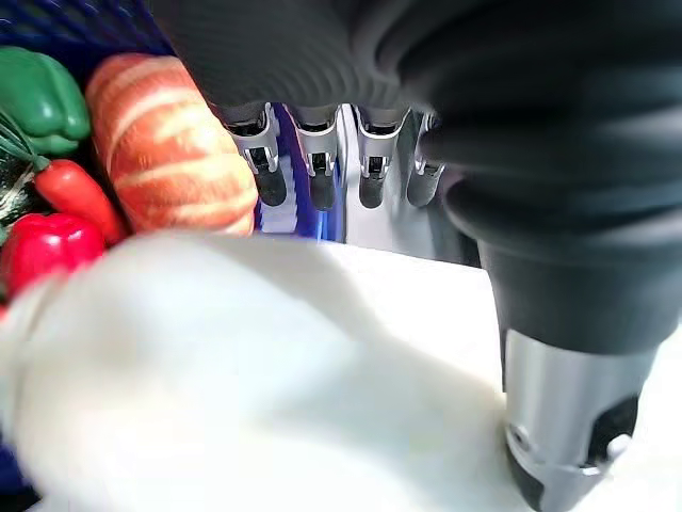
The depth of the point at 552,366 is 6.3cm.
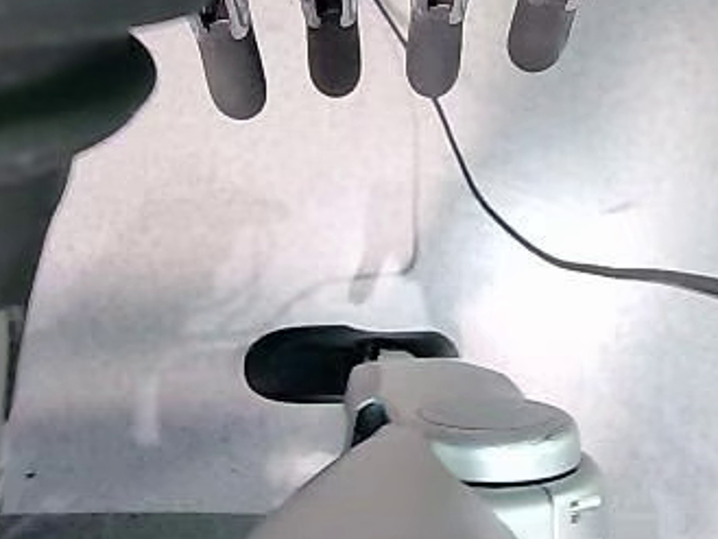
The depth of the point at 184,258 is 61.4cm.
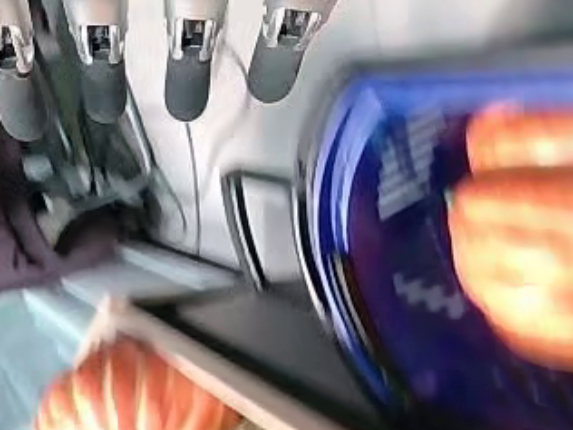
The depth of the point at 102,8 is 15.4cm.
